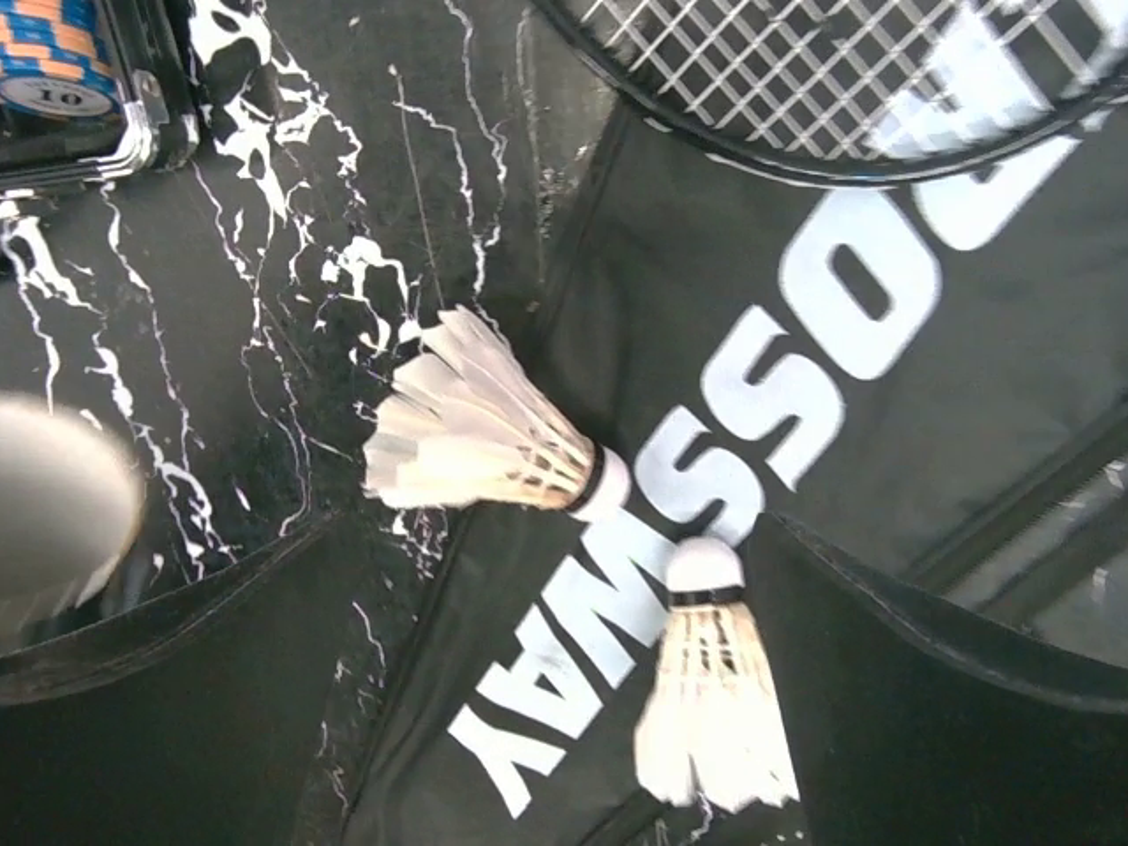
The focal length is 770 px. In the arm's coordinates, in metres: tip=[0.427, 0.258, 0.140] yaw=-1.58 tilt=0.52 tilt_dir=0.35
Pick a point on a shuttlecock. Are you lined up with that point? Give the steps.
Shuttlecock: at (707, 735)
Where the gripper would land: (624, 363)
Gap right in the image ~ 0.036 m
Gap up in the image ~ -0.108 m
Image right, in the arm's axes = (cos(yaw), sin(yaw)) = (cos(-1.58), sin(-1.58)) = (-0.009, -1.000)
Image up, in the arm's axes = (-sin(yaw), cos(yaw)) = (1.000, -0.009)
Move = gap right * image right + gap up * image up = 0.036 * (-0.009, -1.000) + (-0.108) * (1.000, -0.009) = (-0.108, -0.035) m
Target = tip + move = (0.427, 0.258) + (-0.108, -0.035) = (0.319, 0.223) m
Distance to move = sqrt((-0.108)**2 + (-0.035)**2) = 0.114 m
Lined up (within 0.02 m)? 0.114 >= 0.02, so no
